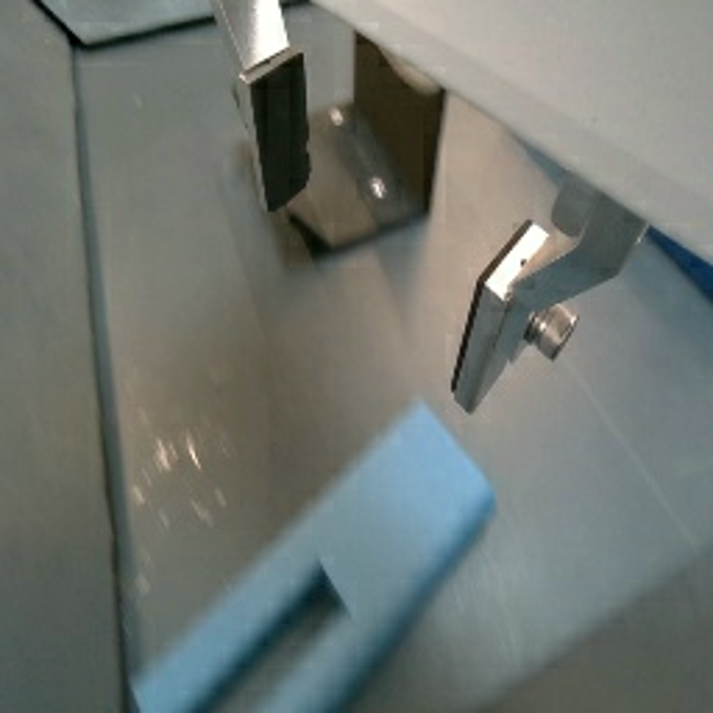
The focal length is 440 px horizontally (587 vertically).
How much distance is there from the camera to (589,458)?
0.224m

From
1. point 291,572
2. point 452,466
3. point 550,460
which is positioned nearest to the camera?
point 291,572

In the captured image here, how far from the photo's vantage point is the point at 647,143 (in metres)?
0.057

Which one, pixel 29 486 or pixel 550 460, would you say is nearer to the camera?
pixel 29 486

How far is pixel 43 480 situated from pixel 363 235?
8.04 inches

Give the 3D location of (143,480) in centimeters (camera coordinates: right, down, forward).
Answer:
(-10.2, 4.7, 21.6)

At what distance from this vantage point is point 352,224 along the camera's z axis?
11.58 inches

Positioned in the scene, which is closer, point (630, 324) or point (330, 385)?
point (330, 385)

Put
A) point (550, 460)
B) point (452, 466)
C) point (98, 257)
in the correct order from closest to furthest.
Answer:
point (452, 466) → point (550, 460) → point (98, 257)

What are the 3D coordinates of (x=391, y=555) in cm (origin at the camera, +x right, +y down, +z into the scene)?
(1.8, 6.2, 18.1)

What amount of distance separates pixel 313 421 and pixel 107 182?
0.225m

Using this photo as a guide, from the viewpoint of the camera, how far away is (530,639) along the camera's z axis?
184 mm

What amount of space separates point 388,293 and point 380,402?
2.41 inches

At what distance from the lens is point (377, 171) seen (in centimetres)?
32.1

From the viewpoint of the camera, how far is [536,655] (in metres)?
0.181

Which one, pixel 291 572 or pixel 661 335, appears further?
pixel 661 335

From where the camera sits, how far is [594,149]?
62 millimetres

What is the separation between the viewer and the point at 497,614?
0.189 m

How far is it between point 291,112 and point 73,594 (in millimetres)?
165

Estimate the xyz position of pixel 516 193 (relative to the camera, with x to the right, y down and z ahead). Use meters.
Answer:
(0.125, -0.091, 0.322)

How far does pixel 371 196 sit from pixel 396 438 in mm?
153

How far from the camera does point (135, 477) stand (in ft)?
0.711

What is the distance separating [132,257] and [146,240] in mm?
14
